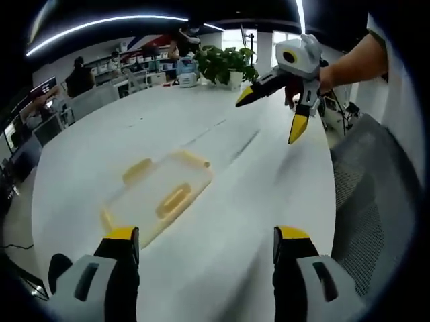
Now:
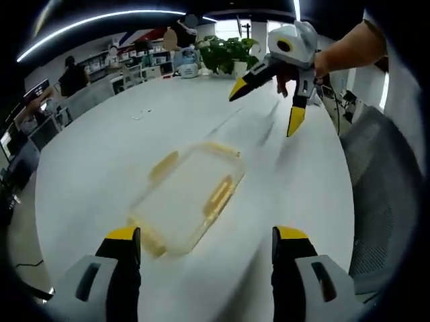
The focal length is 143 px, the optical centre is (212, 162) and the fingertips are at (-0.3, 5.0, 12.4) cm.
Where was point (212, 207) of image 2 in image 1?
[166, 211]
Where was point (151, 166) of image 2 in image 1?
[125, 170]
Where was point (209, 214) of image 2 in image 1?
[163, 216]
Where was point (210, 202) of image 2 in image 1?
[163, 206]
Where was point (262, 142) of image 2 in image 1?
[238, 153]
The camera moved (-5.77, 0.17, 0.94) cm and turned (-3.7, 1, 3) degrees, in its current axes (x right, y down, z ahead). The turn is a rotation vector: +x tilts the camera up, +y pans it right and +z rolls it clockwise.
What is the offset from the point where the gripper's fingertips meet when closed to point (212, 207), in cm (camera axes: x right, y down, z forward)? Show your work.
Same point in image 1: (166, 211)
Lens distortion: too large to triangulate
Depth by eye ~ 15.4 cm
Right of the camera ~ 0.0 cm
Down from the camera ~ 5.1 cm
From the fingertips = (right, down, depth) - fingertips = (0.0, 5.1, 15.4) - (-0.3, 5.0, 12.4) = (0.3, 0.1, 3.0) cm
Is that point where the fingertips would close? no
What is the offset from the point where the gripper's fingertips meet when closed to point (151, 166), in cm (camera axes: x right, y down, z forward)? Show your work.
Same point in image 1: (125, 170)
Lens distortion: too large to triangulate
Depth by eye ~ 23.7 cm
Right of the camera ~ -10.8 cm
Down from the camera ~ 0.7 cm
From the fingertips = (right, down, depth) - fingertips = (-10.8, 0.7, 23.7) - (-0.3, 5.0, 12.4) = (-10.5, -4.3, 11.3) cm
Is that point where the fingertips would close? no
